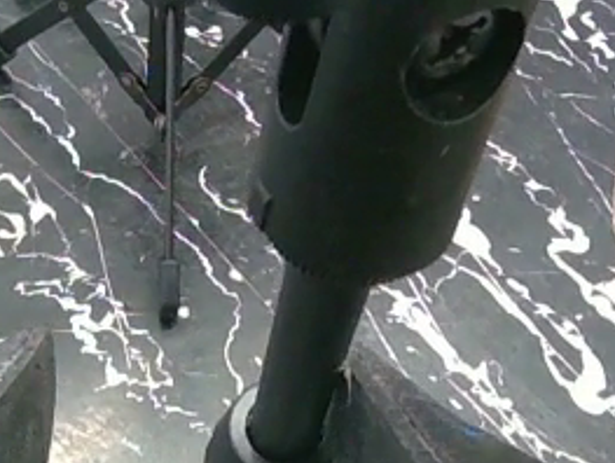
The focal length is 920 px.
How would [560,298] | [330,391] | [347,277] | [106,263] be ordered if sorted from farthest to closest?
[560,298]
[106,263]
[330,391]
[347,277]

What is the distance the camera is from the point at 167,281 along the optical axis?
0.335 metres

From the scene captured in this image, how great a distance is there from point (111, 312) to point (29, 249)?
4.4 cm

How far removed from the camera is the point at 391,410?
10.9 centimetres

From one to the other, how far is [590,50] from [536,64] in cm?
3.3

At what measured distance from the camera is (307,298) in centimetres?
11.5

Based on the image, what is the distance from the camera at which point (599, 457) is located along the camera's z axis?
32.5 centimetres

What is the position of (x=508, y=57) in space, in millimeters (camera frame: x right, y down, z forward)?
(18, -16, 86)

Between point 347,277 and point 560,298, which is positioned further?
point 560,298

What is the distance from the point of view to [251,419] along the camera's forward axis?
142 millimetres

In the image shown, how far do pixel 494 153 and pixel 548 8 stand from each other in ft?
0.388

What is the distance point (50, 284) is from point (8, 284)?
0.051 feet

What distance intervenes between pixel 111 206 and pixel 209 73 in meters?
0.070

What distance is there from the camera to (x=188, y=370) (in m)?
0.321

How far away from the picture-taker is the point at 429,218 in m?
0.096

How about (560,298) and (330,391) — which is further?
(560,298)

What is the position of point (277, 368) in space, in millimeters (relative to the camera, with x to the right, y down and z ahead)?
(-4, 19, 128)

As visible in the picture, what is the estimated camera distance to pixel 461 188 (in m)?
0.097

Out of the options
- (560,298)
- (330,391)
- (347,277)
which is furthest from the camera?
(560,298)

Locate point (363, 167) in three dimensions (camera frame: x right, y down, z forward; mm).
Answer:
(5, -6, 89)

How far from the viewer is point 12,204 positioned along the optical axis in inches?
14.02
